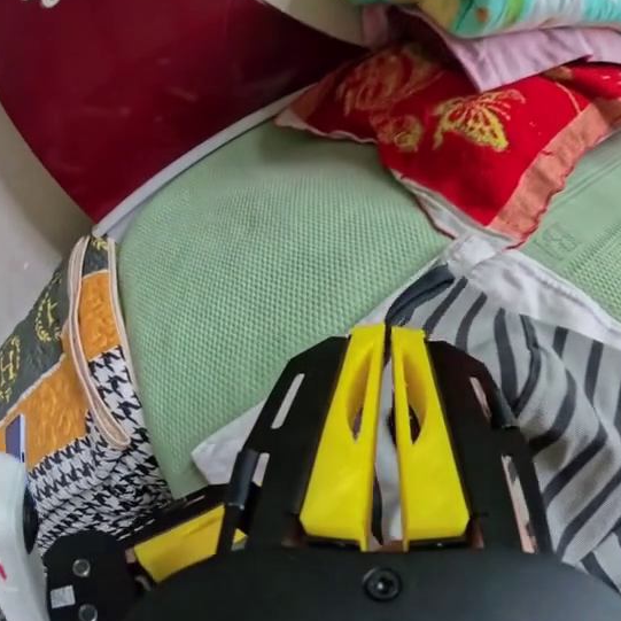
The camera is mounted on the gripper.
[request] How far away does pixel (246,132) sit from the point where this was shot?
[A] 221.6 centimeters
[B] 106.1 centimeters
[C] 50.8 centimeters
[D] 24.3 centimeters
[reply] [C] 50.8 centimeters
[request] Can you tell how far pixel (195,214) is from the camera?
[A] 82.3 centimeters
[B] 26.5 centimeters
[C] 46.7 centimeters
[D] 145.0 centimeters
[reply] [C] 46.7 centimeters
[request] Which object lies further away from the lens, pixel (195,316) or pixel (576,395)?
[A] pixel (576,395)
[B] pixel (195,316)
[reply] [B] pixel (195,316)
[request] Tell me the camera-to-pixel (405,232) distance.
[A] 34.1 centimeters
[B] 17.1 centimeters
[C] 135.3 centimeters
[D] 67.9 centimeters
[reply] [A] 34.1 centimeters
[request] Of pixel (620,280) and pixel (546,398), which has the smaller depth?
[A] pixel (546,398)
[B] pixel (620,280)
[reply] [A] pixel (546,398)
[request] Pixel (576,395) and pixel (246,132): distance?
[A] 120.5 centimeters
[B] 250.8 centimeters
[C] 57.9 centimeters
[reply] [C] 57.9 centimeters
